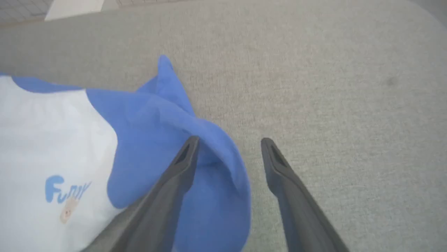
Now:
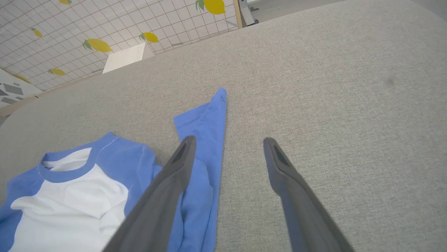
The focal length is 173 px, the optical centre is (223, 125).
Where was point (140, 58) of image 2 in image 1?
[99, 8]
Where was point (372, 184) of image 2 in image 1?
[388, 238]
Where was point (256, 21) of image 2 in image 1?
out of view
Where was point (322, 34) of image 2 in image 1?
[344, 30]
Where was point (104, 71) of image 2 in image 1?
[47, 17]
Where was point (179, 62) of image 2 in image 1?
[153, 27]
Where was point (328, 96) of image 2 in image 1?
[350, 117]
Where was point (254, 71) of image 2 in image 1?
[260, 63]
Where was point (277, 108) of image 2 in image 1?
[288, 123]
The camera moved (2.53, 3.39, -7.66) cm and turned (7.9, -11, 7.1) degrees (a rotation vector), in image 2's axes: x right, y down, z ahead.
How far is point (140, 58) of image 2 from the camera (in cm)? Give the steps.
In image 1: (99, 8)
Lens distortion: too large to triangulate
Depth by eye: about 78.4 cm
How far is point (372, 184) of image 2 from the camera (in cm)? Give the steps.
In image 1: (388, 238)
Lens distortion: too large to triangulate
Depth by eye: about 17.5 cm
